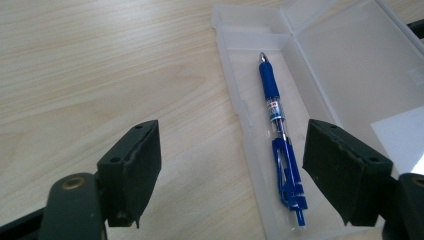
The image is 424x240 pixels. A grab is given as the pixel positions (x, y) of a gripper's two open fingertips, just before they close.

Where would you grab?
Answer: [[255, 119], [293, 117]]

